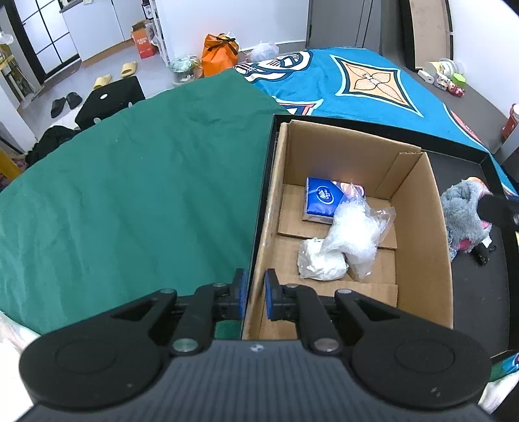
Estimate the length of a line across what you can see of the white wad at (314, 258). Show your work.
Physical size ≈ 4.9 cm
Edge pixels: (297, 256), (346, 263)
Size in the image = sqrt((346 - 297)^2 + (263 - 256)^2) = 49 px
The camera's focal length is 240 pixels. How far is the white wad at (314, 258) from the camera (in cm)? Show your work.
Depth = focal length * physical size / size in the image = 240 * 4.9 / 49 = 24.0 cm
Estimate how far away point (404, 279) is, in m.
0.215
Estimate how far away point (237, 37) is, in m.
1.178
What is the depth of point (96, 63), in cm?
164.7
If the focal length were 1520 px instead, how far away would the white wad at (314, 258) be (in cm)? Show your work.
Depth = focal length * physical size / size in the image = 1520 * 4.9 / 49 = 152.0 cm
